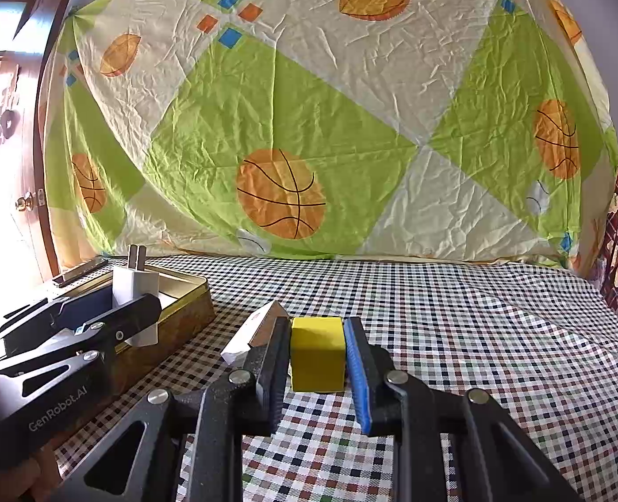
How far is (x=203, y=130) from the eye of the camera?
0.43 meters

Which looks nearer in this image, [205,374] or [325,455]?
[325,455]

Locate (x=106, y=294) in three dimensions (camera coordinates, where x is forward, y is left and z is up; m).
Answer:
(0.146, 0.138, -0.029)

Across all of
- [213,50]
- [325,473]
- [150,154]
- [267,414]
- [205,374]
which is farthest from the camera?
[150,154]

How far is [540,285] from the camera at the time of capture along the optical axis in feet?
1.04

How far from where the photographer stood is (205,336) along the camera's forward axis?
0.29 m

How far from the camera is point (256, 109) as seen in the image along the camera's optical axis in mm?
406

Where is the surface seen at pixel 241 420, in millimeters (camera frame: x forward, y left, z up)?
(64, 19, -48)

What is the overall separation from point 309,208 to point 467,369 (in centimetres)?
33.6

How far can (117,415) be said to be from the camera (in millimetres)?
161

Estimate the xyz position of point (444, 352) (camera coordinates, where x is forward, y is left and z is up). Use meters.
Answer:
(0.240, -0.138, -0.104)

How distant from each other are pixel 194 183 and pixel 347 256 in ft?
1.03

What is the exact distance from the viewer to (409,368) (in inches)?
8.94

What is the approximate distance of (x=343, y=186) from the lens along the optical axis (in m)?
0.43

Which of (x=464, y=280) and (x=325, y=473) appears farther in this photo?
(x=464, y=280)

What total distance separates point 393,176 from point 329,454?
1.274ft

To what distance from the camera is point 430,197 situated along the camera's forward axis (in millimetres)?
411

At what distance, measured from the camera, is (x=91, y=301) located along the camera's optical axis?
0.443ft

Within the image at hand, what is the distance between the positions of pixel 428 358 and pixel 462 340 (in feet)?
0.18

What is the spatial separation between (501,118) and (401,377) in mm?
486

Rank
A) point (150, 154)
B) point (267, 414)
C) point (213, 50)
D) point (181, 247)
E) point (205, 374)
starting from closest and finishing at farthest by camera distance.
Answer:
point (267, 414) < point (205, 374) < point (213, 50) < point (150, 154) < point (181, 247)

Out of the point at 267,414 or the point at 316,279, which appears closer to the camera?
the point at 267,414

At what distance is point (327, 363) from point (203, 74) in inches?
20.04
